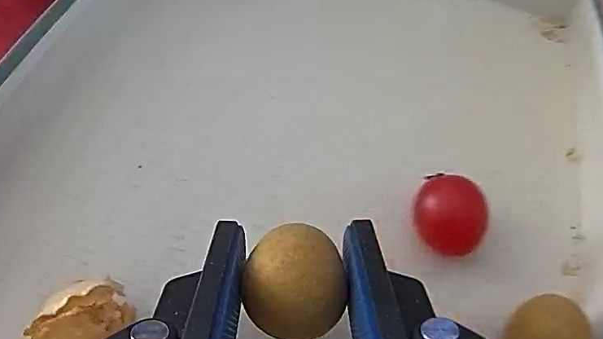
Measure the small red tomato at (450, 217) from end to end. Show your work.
True size ≈ 2.4 cm
Edges: (450, 173), (450, 256)
Size in pixels = 256 - 173 = 83 px
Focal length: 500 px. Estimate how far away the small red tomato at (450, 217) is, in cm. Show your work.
Depth = focal length × true size / size in pixels = 500 × 2.4 / 83 = 14.5 cm
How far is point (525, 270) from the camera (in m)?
0.144
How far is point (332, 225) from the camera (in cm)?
15.3
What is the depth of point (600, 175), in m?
0.153
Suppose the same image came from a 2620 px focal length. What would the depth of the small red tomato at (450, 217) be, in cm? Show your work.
Depth = focal length × true size / size in pixels = 2620 × 2.4 / 83 = 75.8 cm
